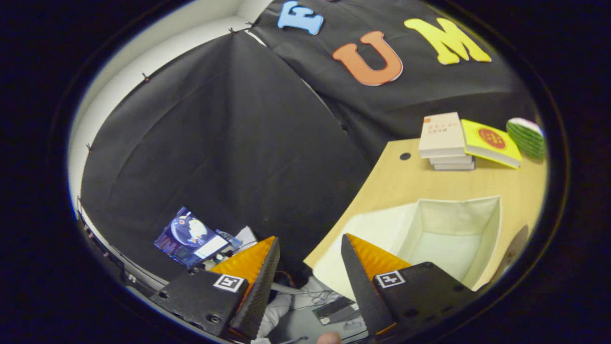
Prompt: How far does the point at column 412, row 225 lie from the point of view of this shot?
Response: Looks like 266 mm.

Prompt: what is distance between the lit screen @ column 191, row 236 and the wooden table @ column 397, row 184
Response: It comes to 1021 mm.

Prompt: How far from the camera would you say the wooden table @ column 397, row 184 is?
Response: Close to 582 mm.

